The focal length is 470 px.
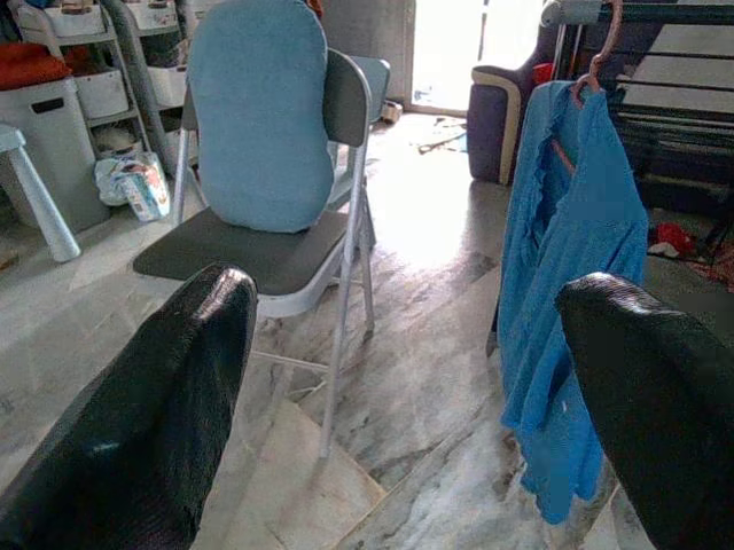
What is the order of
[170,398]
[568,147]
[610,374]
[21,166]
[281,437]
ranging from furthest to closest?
1. [21,166]
2. [281,437]
3. [568,147]
4. [610,374]
5. [170,398]

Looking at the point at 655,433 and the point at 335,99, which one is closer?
the point at 655,433

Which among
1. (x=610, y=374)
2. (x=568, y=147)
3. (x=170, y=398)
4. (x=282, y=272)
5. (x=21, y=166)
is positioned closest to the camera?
(x=170, y=398)

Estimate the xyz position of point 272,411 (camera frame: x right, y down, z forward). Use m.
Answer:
(-0.219, 0.338, 1.103)

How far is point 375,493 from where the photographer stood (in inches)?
37.01

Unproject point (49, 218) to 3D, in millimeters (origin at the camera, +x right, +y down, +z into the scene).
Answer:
(-1052, -171, 1557)

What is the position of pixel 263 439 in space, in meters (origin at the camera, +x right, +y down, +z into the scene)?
(-0.227, 0.380, 1.040)

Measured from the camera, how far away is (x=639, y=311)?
0.079 m

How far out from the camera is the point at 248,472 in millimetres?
974

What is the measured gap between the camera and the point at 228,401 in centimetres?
8.4

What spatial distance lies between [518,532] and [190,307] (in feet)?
3.272

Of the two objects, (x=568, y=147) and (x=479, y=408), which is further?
(x=479, y=408)

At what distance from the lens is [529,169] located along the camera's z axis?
68.5 centimetres

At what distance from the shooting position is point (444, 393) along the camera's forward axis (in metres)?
1.151

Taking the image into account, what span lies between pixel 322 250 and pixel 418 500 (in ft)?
1.754

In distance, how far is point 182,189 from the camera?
105.2 centimetres

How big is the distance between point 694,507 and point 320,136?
912 millimetres

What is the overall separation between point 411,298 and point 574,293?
4.504ft

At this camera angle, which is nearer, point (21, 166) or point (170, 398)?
point (170, 398)

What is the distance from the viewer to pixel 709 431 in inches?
2.44

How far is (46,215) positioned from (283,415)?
110.6cm

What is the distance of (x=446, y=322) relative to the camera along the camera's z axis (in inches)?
53.93

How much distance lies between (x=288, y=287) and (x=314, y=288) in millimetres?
47
